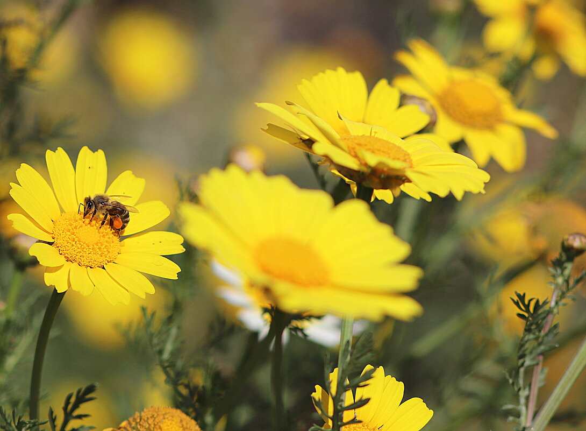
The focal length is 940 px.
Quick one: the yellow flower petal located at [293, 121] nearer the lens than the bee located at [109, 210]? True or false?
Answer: true
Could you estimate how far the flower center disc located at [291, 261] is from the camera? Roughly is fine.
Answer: About 7 inches from the camera.
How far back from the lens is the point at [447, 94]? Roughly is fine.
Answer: Close to 12 inches.
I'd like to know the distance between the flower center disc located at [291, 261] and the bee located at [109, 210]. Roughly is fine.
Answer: approx 3 inches
